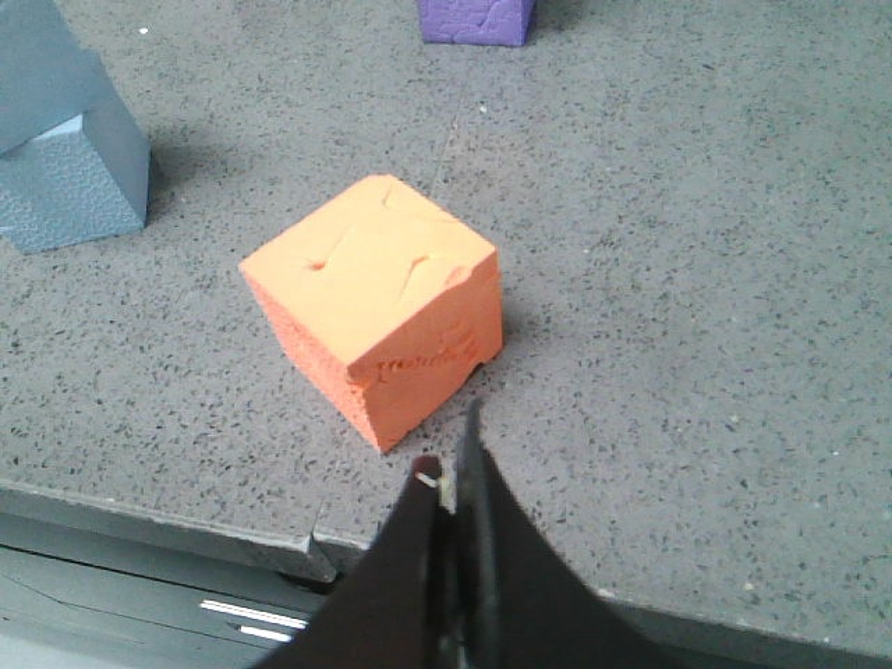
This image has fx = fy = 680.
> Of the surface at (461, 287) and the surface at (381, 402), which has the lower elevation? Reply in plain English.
It's the surface at (381, 402).
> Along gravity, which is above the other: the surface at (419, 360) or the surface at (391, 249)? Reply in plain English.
It's the surface at (391, 249).
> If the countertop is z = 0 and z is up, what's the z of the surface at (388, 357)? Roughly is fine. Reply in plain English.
Its height is 5 centimetres.
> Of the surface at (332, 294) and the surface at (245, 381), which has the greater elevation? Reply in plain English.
The surface at (332, 294) is higher.
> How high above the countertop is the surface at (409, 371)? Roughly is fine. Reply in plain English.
It's 4 centimetres up.
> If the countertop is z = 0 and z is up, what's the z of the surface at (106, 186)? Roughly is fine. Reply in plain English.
Its height is 3 centimetres.
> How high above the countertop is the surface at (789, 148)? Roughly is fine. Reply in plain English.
It's 0 centimetres up.
